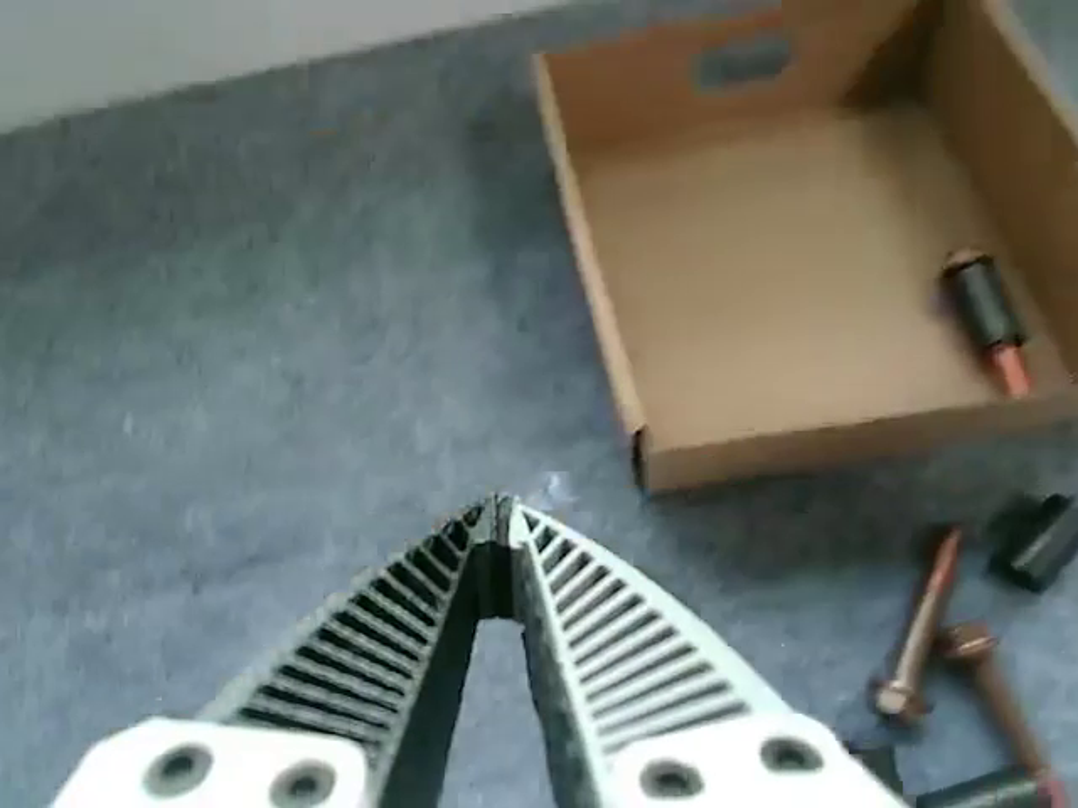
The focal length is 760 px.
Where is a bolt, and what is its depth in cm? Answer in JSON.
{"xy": [967, 643], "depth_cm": 24.8}
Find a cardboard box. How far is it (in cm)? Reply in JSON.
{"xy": [765, 226], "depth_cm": 34.0}
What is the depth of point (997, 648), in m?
0.260
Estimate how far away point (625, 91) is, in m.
0.349
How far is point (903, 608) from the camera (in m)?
0.269
